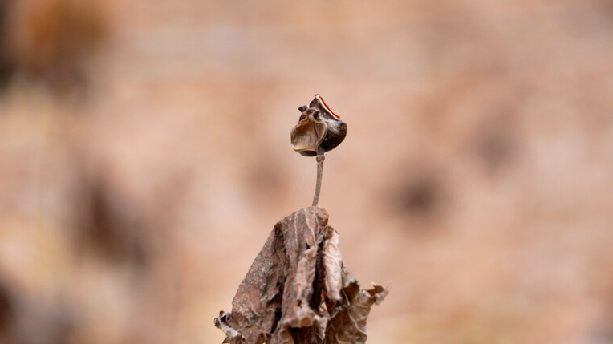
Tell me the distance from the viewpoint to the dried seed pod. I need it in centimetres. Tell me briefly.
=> Roughly 31.0 cm.
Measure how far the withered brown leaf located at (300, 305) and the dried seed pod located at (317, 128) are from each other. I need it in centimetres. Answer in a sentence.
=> That's roughly 4.4 cm.
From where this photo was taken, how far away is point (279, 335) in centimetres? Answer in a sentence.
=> It's about 29.9 cm away.
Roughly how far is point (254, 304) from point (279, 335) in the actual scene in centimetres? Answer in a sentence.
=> I get 1.6 cm.
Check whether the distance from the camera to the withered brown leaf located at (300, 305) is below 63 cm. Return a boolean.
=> True
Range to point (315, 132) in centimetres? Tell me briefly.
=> About 31.0 cm.
